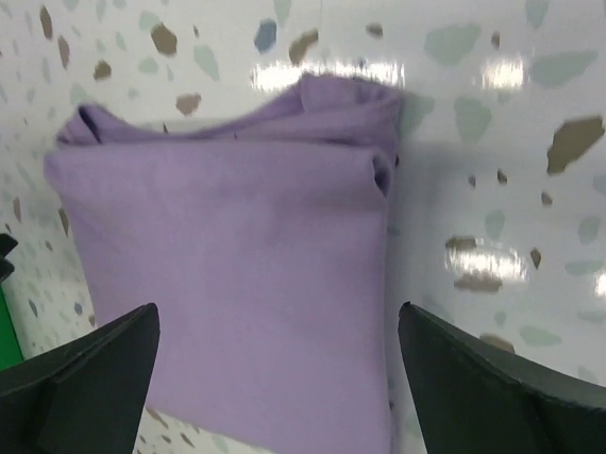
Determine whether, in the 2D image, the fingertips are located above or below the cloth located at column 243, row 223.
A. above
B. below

B. below

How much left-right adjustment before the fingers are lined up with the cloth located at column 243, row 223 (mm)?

left: 20 millimeters

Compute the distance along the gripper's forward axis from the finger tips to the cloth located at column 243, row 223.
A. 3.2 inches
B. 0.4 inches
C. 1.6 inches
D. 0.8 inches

A. 3.2 inches

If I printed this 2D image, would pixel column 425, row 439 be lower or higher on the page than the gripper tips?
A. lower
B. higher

A. lower

